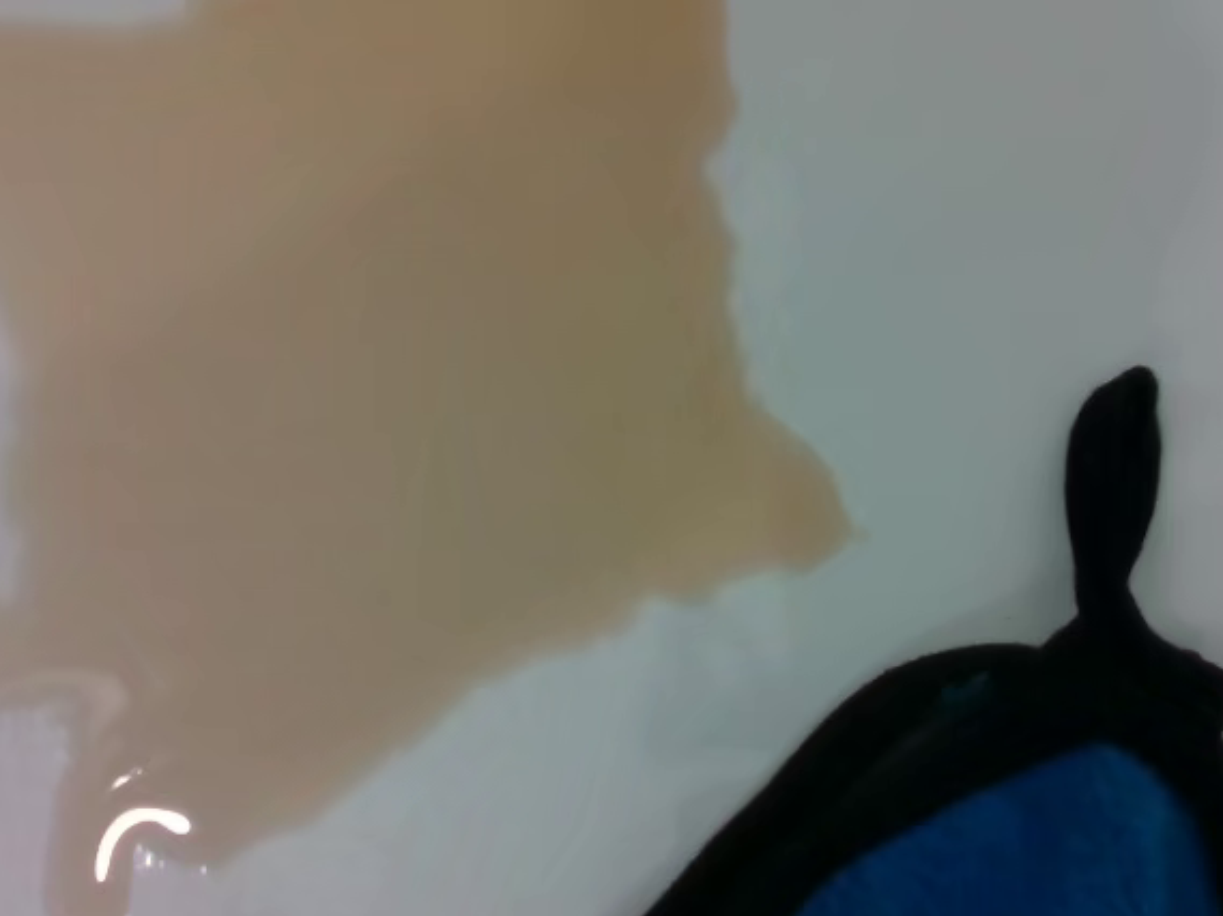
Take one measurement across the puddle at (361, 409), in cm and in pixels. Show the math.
Actual span ~ 10.3 cm
Edge pixels: (14, 494), (730, 321)
Span in the image = sqrt((730 - 14)**2 + (494 - 321)**2) = 737 px
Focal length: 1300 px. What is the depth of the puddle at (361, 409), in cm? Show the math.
Distance = focal length * actual span / span in the image = 1300 * 10.3 / 737 = 18.2 cm
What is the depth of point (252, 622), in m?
0.180
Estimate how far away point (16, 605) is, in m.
0.179
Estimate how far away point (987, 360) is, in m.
0.193
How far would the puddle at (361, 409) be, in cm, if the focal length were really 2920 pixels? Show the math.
Distance = focal length * actual span / span in the image = 2920 * 10.3 / 737 = 40.8 cm
